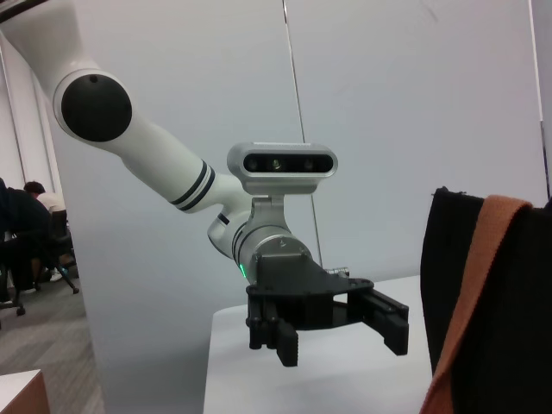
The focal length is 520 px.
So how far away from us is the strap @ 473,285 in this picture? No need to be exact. 31 cm
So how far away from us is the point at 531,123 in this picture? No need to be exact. 92 cm
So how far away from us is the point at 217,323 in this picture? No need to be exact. 80 cm
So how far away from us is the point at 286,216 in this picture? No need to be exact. 90 cm
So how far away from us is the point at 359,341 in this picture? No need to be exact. 66 cm
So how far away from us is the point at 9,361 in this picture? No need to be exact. 279 cm
